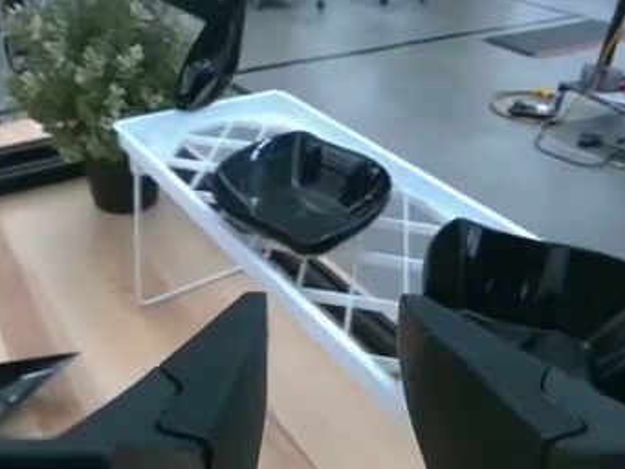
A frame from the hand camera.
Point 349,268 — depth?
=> Point 349,268 sits about 0.30 m away.
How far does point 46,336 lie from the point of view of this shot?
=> The depth is 0.43 m.
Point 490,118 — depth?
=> I'd estimate 3.09 m.
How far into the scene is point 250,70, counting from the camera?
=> 3.37 m from the camera.
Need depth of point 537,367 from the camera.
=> Estimated at 0.08 m.
